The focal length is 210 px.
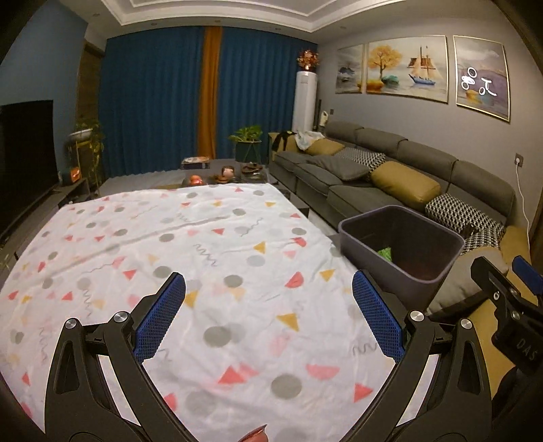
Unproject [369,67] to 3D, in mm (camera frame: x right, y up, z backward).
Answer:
(1298, 1937, -1933)

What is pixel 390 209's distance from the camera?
0.46 metres

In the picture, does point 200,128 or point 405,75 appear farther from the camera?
point 200,128

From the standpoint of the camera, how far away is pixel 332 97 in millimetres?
2766

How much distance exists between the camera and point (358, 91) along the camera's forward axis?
224.8cm

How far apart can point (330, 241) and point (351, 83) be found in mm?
2895

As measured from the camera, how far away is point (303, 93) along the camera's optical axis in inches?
113.00

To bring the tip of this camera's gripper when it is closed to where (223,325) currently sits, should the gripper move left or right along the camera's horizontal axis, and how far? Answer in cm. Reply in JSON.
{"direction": "left", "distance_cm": 5.7}

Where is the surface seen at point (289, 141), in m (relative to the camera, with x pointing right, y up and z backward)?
(0.278, 1.041, -2.715)

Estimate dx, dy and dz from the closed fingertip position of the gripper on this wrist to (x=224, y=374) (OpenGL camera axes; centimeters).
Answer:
(-4.7, -13.2, -3.9)

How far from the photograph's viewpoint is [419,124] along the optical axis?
1539 millimetres

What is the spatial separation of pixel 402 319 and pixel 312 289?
0.24 meters

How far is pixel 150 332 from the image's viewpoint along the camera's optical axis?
65mm

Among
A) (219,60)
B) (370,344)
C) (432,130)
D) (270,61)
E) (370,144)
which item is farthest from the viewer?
(270,61)

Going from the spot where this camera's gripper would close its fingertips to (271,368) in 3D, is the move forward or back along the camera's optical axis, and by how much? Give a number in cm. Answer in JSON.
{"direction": "forward", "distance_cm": 5.2}

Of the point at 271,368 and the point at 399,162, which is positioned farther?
the point at 399,162

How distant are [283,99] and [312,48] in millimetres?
1219

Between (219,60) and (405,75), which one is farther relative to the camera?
(219,60)

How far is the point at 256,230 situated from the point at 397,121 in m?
2.28

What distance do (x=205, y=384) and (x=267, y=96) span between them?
11.700 feet

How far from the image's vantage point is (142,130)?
2.53 meters

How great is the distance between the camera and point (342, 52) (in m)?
2.26

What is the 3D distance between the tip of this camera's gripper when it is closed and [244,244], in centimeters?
26.2

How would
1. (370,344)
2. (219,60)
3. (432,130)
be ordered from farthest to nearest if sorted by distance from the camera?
(219,60), (432,130), (370,344)

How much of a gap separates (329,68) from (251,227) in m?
3.44

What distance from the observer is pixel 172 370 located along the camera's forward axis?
16.1cm

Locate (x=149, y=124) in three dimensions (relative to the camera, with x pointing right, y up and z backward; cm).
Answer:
(-181.2, 139.3, -253.7)
